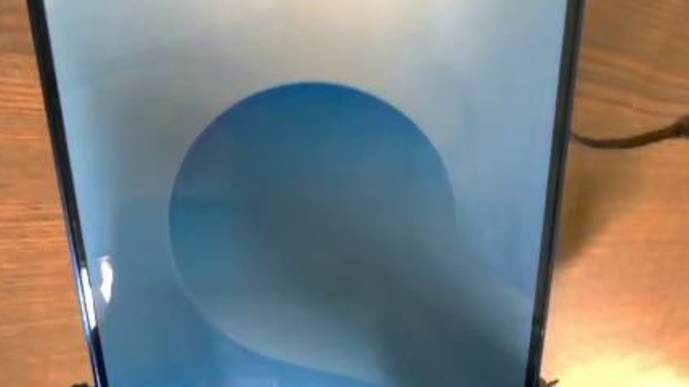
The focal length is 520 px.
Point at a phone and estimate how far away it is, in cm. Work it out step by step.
Location: (309, 90)
Opposite edges: (69, 232), (553, 232)
Apparent span = 553 - 69 = 484 px
Actual span ≈ 8.0 cm
Depth = focal length * actual span / apparent span = 520 * 8.0 / 484 = 8.6 cm
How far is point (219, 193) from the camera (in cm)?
8.3
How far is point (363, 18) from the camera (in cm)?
7.7
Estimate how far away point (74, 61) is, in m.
0.076
